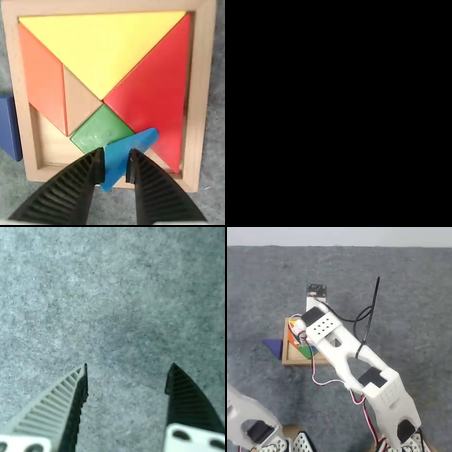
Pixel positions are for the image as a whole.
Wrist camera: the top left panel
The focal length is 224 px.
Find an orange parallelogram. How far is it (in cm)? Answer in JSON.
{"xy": [41, 80], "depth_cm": 15.4}
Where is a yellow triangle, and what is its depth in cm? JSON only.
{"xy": [102, 45], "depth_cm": 14.2}
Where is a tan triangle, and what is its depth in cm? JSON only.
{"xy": [79, 97], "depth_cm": 15.4}
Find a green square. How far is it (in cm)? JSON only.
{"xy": [101, 133], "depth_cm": 15.5}
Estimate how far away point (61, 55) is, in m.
0.147
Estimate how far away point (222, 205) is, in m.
0.165
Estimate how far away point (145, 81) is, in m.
0.143
